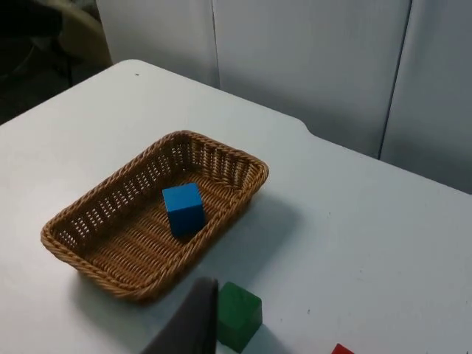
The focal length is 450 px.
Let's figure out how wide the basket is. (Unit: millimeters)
Roughly 180 mm.
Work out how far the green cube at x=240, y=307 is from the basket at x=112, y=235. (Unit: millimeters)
Roughly 245 mm.
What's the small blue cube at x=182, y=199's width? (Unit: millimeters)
Roughly 49 mm.
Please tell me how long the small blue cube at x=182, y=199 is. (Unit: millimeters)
Roughly 70 mm.
